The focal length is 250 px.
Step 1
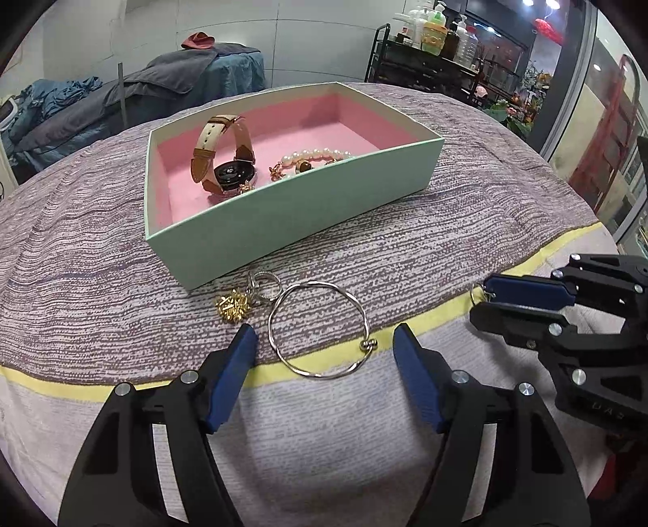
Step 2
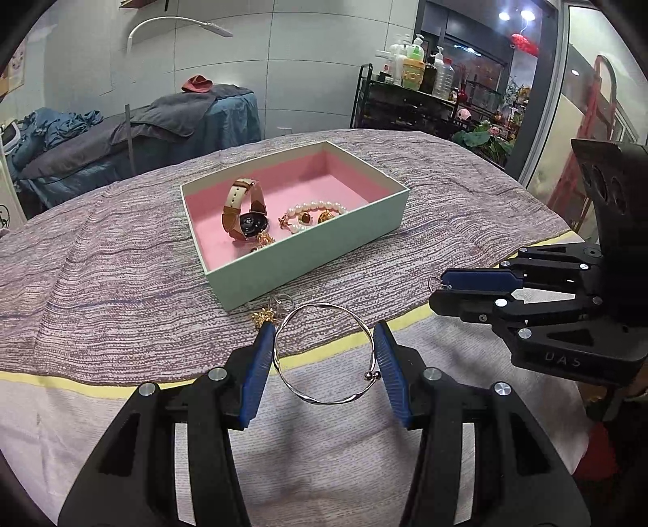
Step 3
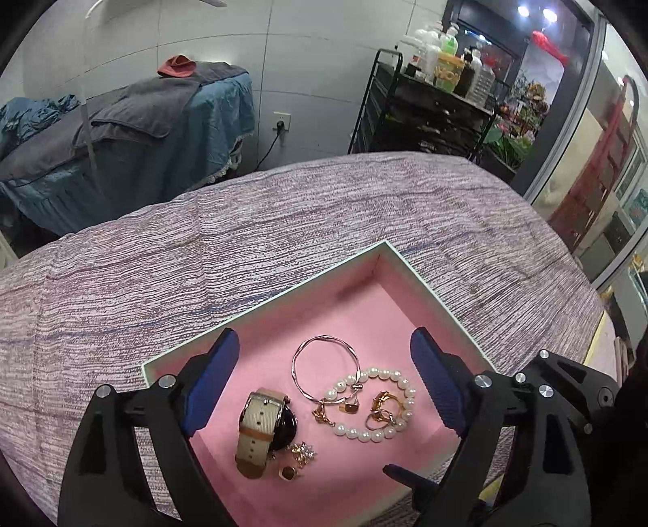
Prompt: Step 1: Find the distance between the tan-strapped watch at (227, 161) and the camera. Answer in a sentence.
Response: The camera is separated from the tan-strapped watch at (227, 161) by 20.2 centimeters.

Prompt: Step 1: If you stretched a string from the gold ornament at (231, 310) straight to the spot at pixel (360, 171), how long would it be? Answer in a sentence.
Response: The straight-line distance between the gold ornament at (231, 310) and the spot at pixel (360, 171) is 10.3 centimeters.

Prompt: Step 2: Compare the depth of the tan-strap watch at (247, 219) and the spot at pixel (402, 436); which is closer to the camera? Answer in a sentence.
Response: Between the tan-strap watch at (247, 219) and the spot at pixel (402, 436), the one more in the foreground is the spot at pixel (402, 436).

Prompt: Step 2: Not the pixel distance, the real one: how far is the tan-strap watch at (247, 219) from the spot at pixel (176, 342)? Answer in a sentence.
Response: In the real scene, the tan-strap watch at (247, 219) and the spot at pixel (176, 342) are separated by 14.4 centimeters, point to point.

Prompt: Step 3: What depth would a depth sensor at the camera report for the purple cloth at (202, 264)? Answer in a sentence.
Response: The scene depth at the purple cloth at (202, 264) is 21.5 centimeters.

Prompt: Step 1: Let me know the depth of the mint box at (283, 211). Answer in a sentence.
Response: By my estimate, the mint box at (283, 211) is 12.6 centimeters from the camera.

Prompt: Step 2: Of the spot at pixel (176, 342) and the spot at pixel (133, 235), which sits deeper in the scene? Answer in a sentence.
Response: Of the spot at pixel (176, 342) and the spot at pixel (133, 235), the camera is farther from the spot at pixel (133, 235).

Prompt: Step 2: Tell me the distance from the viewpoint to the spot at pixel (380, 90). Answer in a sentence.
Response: The scene depth at the spot at pixel (380, 90) is 70.1 centimeters.

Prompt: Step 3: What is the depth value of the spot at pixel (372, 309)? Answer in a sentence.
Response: The range from the camera to the spot at pixel (372, 309) is 20.6 centimeters.

